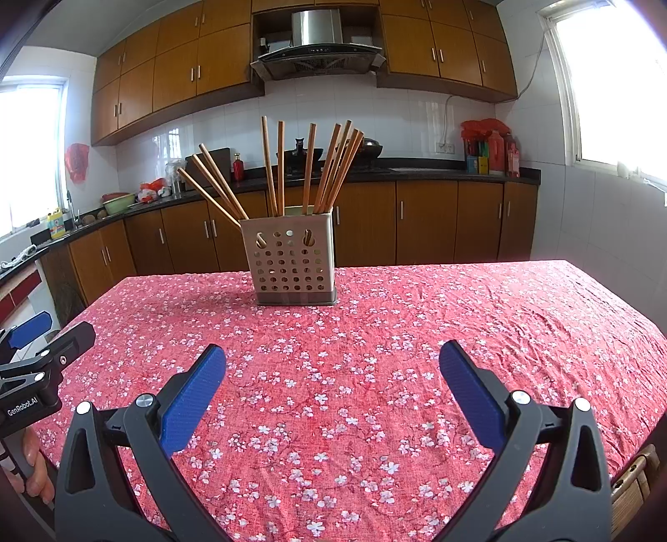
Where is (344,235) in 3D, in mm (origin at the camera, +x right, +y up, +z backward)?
(68, 210, -1514)

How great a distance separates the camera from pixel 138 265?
5.022 feet

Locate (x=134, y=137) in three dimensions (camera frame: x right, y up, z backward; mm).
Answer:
(-1886, 1265, -1641)

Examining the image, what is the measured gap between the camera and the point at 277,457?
0.169 m

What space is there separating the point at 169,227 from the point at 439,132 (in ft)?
7.044

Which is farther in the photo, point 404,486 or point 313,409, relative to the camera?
point 313,409

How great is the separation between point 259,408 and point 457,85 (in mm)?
2133

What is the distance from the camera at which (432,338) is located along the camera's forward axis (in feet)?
0.984

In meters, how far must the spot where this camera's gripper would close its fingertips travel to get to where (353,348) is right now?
0.180

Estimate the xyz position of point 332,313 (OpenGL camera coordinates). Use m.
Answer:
(0.000, -0.061, -0.374)

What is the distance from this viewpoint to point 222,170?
1.780 meters

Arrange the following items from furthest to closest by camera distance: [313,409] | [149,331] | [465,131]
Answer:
[465,131]
[149,331]
[313,409]

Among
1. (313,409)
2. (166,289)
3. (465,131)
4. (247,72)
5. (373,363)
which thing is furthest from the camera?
(465,131)

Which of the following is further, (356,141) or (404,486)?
(356,141)

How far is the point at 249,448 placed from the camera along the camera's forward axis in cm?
17.5

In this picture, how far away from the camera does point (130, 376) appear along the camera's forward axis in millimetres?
236

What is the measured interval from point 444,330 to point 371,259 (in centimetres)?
128.3

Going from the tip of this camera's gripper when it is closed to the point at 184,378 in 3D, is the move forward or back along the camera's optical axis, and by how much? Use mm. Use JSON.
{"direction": "back", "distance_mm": 52}

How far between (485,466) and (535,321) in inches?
10.08

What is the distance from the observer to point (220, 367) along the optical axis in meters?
0.104

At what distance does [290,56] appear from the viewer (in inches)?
46.05

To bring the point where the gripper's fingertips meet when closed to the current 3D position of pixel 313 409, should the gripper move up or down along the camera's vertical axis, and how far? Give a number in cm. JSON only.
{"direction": "down", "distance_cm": 9.4}

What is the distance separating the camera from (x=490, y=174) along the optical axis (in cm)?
150.2

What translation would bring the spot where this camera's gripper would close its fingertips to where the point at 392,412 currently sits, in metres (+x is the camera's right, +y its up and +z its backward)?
(0.053, -0.094, -0.078)

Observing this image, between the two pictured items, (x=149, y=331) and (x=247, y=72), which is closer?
(x=149, y=331)

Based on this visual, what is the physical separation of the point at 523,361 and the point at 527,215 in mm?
1798

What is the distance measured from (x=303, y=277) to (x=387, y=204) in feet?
3.917
